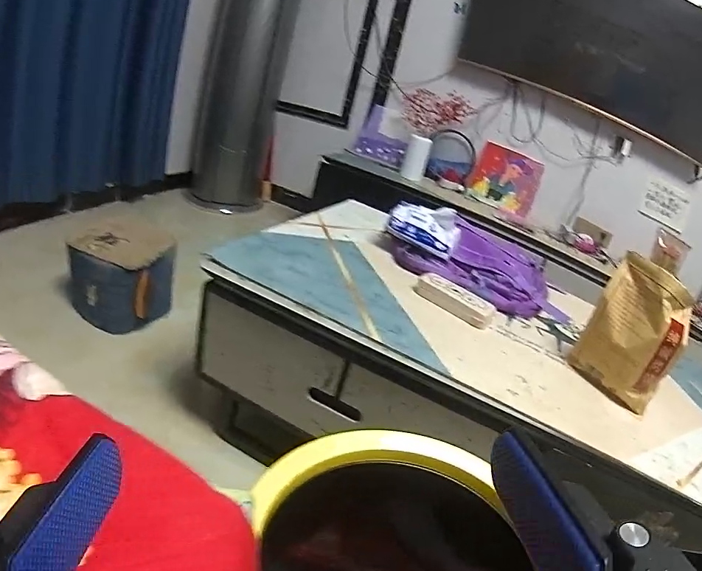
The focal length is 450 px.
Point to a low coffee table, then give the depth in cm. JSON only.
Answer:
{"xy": [523, 364], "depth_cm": 76.5}

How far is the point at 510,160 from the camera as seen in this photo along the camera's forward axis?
1.961m

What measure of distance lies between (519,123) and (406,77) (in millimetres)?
587

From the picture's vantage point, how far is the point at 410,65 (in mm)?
2041

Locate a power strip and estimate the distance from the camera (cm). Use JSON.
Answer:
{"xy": [453, 301], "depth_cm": 85.5}

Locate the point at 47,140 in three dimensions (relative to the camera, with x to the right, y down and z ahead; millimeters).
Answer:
(-1217, -624, 1493)

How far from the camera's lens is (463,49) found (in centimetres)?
184.9

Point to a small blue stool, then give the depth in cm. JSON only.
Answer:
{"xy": [122, 275], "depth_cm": 109.7}

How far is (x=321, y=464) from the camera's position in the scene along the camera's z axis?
0.351 m

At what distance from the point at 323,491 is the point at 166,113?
2092mm

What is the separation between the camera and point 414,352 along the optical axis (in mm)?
705

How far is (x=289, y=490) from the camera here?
0.324 meters

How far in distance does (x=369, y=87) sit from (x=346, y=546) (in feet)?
7.119

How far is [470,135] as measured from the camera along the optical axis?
2017mm

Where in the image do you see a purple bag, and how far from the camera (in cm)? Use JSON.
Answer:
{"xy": [494, 268], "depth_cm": 100.6}

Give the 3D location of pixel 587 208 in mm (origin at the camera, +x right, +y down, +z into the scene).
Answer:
(1098, -367, 1885)

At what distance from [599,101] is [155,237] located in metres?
1.850

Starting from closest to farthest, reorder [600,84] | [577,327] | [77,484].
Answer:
[77,484] < [577,327] < [600,84]

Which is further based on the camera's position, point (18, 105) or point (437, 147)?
point (437, 147)

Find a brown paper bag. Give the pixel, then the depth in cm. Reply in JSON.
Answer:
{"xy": [634, 334], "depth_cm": 68.8}

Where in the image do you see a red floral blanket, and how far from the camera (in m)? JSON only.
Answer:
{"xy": [132, 485], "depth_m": 0.196}

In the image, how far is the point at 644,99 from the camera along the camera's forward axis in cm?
156.5
